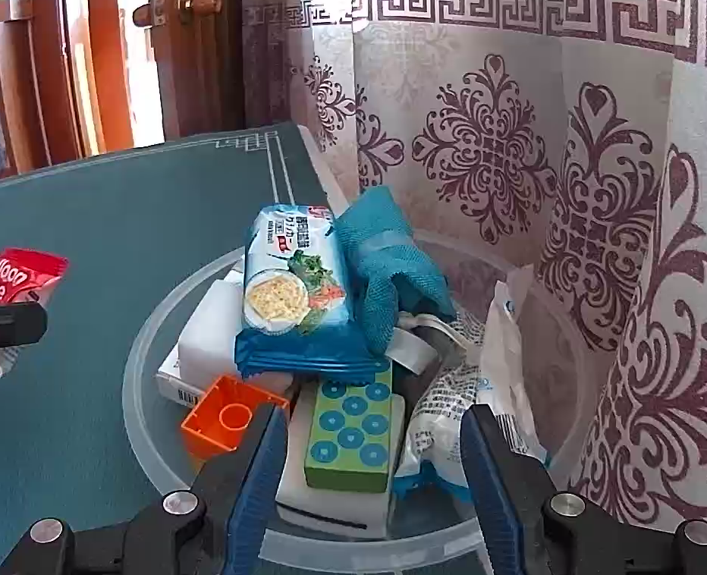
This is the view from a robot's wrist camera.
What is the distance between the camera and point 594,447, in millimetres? The camera is 134mm from point 594,447.
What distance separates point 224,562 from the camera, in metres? Maybe 0.065m.
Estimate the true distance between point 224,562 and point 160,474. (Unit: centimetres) 10.7cm or so.
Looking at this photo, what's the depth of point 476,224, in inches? I'd say 14.8in.
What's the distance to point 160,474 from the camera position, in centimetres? Its depth is about 15.6cm.
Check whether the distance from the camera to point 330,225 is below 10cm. No
